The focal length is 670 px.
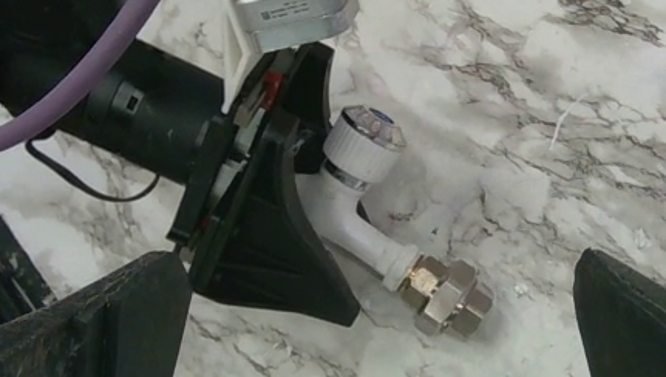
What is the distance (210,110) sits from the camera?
312mm

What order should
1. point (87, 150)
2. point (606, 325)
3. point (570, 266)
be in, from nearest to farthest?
point (606, 325) → point (570, 266) → point (87, 150)

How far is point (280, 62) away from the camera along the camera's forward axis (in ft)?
1.044

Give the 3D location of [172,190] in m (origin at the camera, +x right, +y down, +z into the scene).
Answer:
(-0.112, 0.001, 0.488)

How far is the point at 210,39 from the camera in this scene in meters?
0.525

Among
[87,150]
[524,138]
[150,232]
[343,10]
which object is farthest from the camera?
[87,150]

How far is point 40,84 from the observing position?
0.982ft

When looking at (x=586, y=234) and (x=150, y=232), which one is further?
(x=150, y=232)

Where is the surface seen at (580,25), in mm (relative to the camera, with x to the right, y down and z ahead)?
(151, -99, 394)

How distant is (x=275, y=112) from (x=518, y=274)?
0.544 feet

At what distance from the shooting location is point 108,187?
1.695 ft

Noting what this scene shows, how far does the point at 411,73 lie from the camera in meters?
0.434

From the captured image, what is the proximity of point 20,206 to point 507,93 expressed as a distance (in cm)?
38.9

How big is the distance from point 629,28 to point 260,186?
24.0 centimetres

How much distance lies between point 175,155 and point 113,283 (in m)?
0.192

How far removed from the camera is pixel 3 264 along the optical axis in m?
0.538

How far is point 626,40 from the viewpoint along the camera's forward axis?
37.7cm

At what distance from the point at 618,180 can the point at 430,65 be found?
14.2cm

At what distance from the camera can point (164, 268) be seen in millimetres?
141

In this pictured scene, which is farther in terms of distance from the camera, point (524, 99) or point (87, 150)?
point (87, 150)

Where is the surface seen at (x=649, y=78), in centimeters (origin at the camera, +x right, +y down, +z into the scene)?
(18.0, -6.3, 36.4)

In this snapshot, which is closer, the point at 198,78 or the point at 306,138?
the point at 198,78

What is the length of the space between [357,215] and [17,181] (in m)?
0.318
